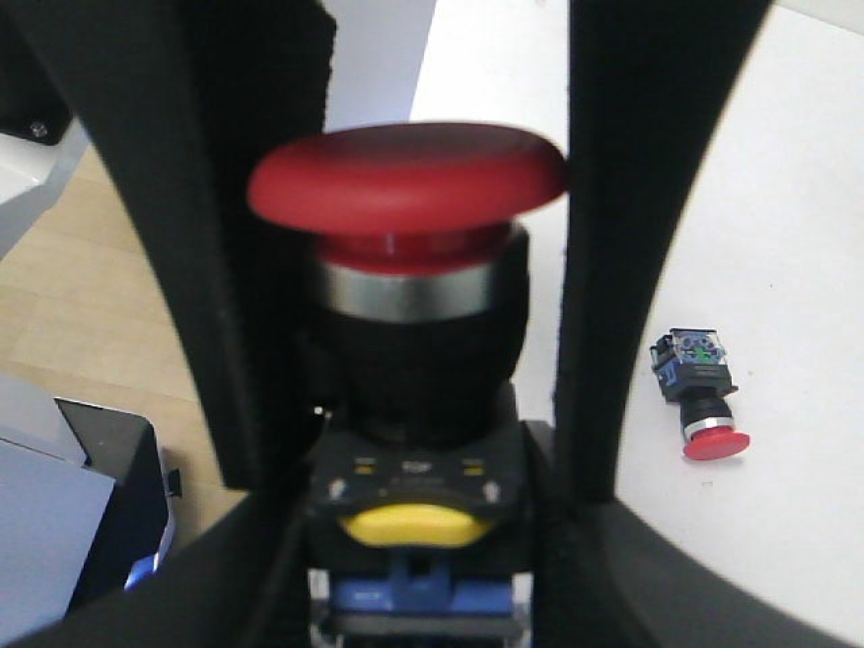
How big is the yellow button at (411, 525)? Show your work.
Physical size ≈ 1.9 cm
Endpoints: (342, 524), (490, 527)
Size in the image = √((490 - 342)² + (527 - 524)²) = 148 px
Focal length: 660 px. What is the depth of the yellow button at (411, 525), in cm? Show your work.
Distance from the camera = focal length · physical size / size in the image = 660 · 1.9 / 148 = 8.5 cm
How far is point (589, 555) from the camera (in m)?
0.073
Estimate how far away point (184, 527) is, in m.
1.037
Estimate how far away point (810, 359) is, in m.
0.452
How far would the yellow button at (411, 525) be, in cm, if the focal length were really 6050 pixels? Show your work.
Distance from the camera = focal length · physical size / size in the image = 6050 · 1.9 / 148 = 77.7 cm
